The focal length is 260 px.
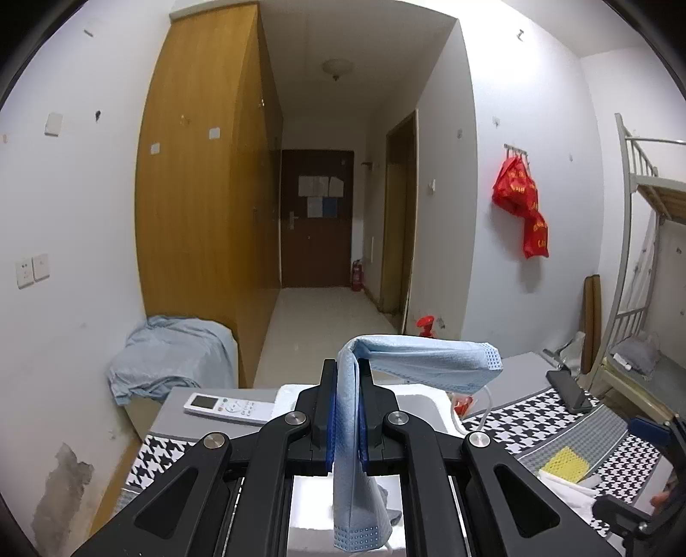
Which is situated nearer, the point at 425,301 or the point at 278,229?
the point at 425,301

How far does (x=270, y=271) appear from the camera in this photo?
2736 millimetres

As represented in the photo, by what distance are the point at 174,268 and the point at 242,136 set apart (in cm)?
83.0

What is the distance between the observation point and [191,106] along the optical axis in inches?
36.48

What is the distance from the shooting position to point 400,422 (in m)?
0.076

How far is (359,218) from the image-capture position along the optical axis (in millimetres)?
3731

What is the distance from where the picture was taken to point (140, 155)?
95.0 centimetres

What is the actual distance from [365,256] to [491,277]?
242.6 cm

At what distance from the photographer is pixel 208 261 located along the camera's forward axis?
1209mm

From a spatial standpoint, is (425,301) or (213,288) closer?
(213,288)

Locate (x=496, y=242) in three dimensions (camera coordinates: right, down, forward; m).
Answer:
(0.852, -0.313, 1.291)

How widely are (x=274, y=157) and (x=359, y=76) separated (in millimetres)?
1319

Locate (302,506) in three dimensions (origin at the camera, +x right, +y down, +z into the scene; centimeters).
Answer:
(-5.1, 24.9, 24.1)

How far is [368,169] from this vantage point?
333.4cm

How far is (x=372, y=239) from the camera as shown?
3.264 meters

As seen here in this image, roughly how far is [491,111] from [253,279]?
1.951 meters

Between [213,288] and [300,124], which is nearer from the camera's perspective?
[213,288]

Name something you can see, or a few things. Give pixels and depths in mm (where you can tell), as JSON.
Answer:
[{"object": "bunk bed", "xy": [643, 257]}, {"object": "remote control", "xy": [227, 407], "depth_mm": 408}, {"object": "light blue face mask", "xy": [429, 356], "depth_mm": 109}]
